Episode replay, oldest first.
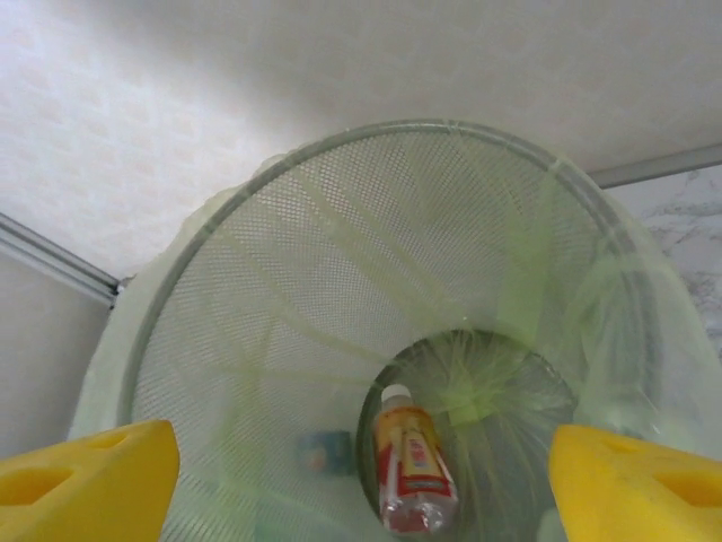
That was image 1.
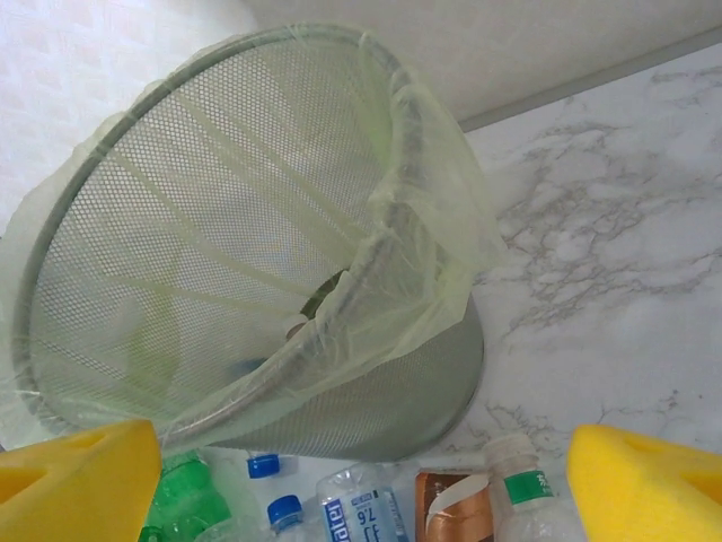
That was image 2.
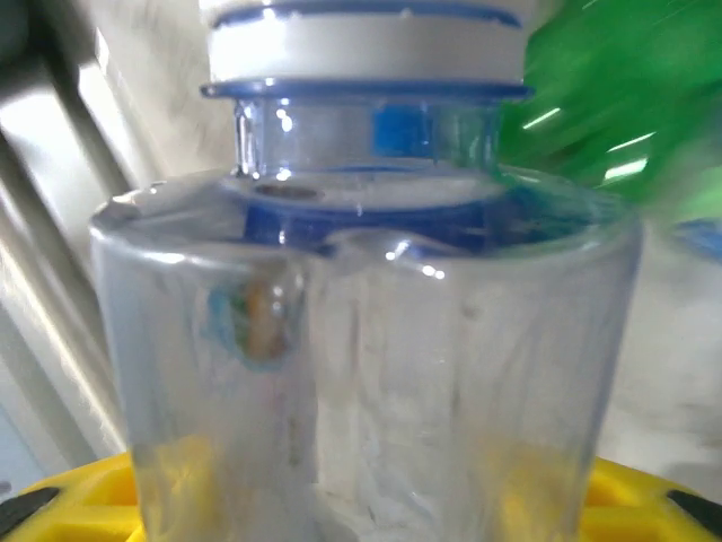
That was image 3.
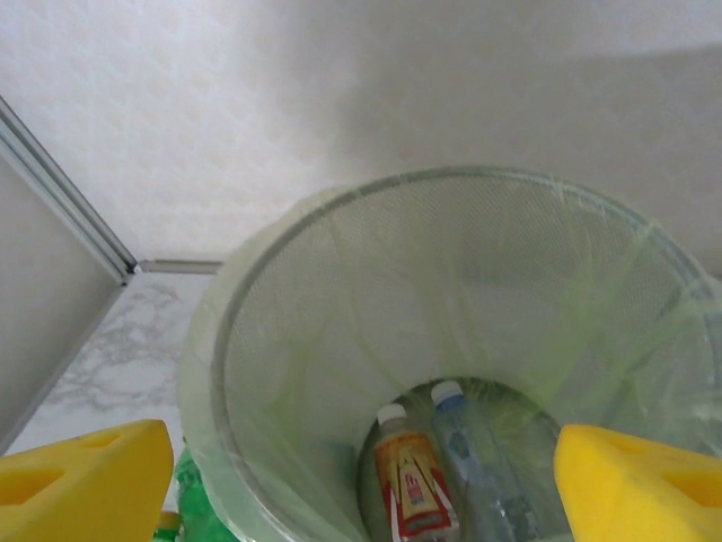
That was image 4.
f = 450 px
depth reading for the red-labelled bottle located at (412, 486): 396 millimeters
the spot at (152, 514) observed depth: 87 millimeters
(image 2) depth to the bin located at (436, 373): 294 millimeters
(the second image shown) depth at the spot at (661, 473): 68 millimeters
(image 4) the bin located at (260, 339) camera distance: 293 millimeters
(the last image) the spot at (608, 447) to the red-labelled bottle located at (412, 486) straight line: 356 millimeters
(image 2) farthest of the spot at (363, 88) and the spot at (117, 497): the spot at (363, 88)
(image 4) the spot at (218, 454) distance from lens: 210 millimeters
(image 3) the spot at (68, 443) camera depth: 164 millimeters
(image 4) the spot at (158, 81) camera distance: 523 millimeters
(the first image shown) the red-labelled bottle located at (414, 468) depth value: 378 millimeters
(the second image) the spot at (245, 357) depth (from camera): 436 millimeters
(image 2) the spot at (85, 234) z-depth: 311 millimeters
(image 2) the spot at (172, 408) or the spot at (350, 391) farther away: the spot at (172, 408)
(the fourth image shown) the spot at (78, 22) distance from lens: 489 millimeters
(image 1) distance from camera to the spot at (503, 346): 442 millimeters
